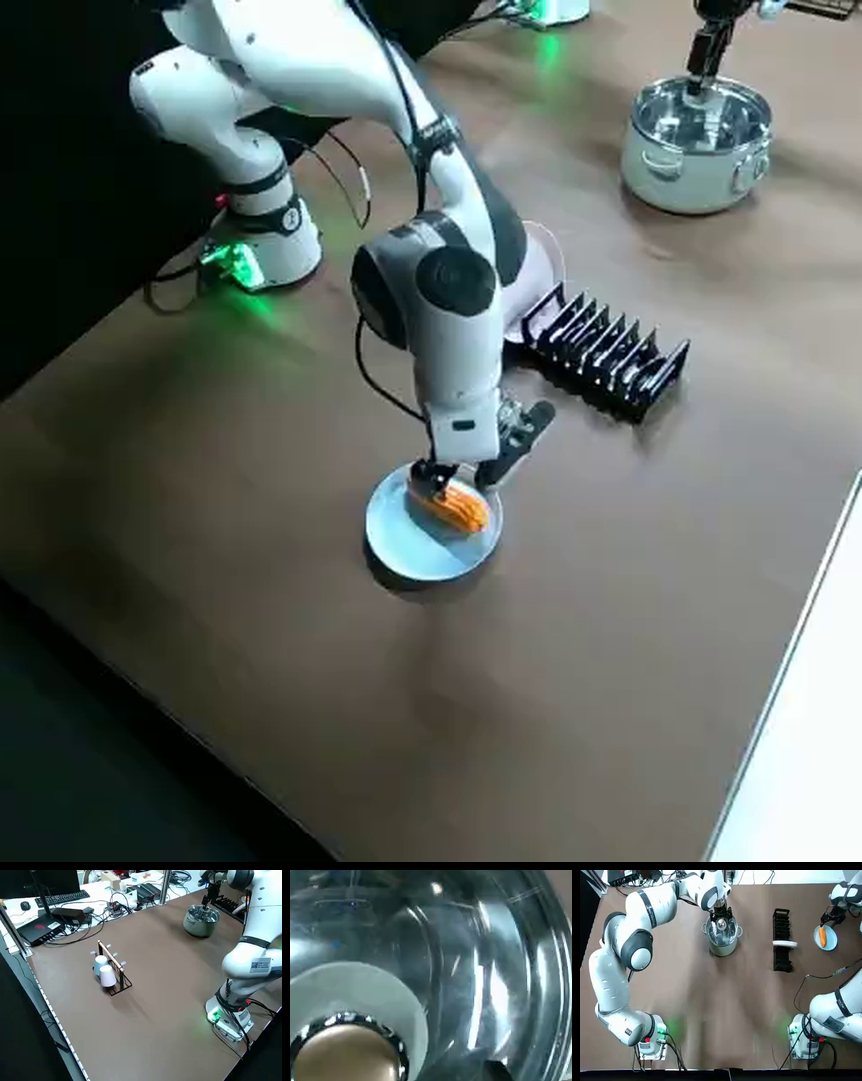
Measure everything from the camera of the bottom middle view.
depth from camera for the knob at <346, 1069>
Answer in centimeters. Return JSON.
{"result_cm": 13.0}
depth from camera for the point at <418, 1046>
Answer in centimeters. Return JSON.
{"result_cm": 15.2}
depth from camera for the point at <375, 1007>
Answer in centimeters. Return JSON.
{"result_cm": 13.7}
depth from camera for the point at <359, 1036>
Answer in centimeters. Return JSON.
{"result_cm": 12.8}
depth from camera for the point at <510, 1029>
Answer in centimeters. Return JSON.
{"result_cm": 20.9}
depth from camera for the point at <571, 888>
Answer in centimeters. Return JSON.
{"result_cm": 33.6}
